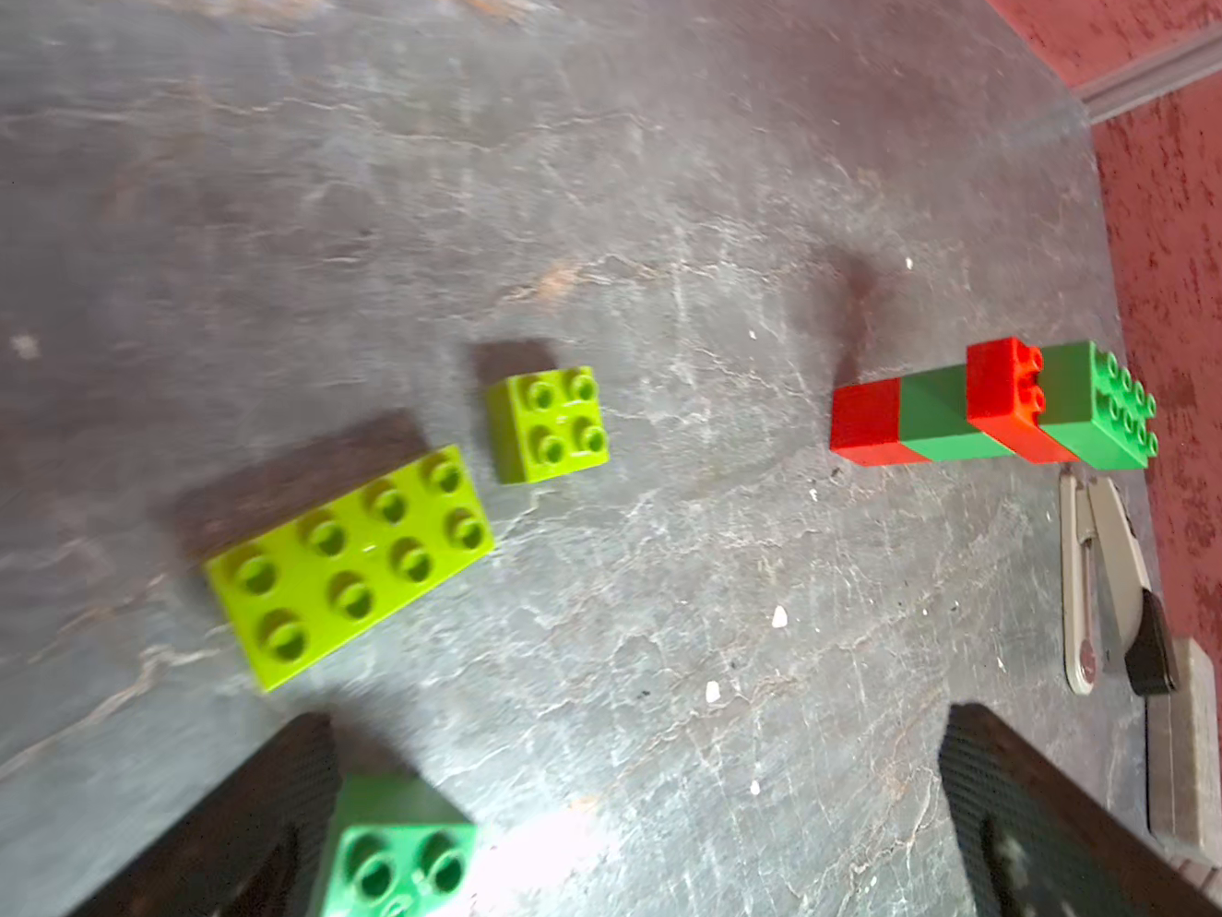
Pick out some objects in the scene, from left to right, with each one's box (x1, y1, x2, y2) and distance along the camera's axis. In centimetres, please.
lime green toy brick: [206, 447, 493, 691]; 14.7 cm
lime green toy brick: [487, 367, 610, 483]; 19.7 cm
red toy brick: [830, 378, 927, 466]; 31.1 cm
green toy brick: [898, 365, 1012, 461]; 28.2 cm
red toy brick: [967, 338, 1077, 463]; 24.6 cm
green toy brick: [1038, 340, 1158, 470]; 23.6 cm

